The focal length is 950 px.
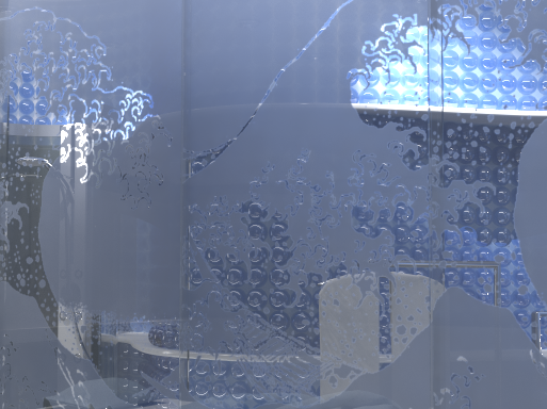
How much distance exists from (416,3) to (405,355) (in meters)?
1.27

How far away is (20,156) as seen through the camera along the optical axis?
14.1 feet

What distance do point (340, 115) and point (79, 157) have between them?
1258mm

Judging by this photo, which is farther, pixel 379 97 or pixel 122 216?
pixel 122 216

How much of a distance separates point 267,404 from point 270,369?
0.45 feet

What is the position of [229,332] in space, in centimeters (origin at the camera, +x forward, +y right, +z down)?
(373, -17, 51)

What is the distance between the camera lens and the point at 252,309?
12.1 ft

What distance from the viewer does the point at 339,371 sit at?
138 inches

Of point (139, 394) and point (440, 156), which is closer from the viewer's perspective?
point (440, 156)

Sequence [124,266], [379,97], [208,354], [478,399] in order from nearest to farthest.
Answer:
1. [478,399]
2. [379,97]
3. [208,354]
4. [124,266]

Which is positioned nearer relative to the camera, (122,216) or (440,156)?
(440,156)

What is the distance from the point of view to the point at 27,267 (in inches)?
167

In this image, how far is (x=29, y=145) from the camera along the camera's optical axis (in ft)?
14.1

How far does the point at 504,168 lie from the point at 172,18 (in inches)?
61.2

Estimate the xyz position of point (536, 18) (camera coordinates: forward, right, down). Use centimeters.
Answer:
(326, 88, -63)

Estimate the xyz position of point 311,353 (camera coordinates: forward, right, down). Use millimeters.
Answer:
(3568, 144, 561)

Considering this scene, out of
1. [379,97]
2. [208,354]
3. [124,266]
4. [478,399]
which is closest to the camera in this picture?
[478,399]

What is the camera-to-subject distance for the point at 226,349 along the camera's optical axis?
3732mm

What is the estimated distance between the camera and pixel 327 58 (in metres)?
3.62

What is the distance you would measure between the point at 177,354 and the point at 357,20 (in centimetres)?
151

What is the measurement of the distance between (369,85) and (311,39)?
31 centimetres

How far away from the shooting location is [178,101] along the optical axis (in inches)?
155

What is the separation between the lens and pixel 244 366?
12.1 feet
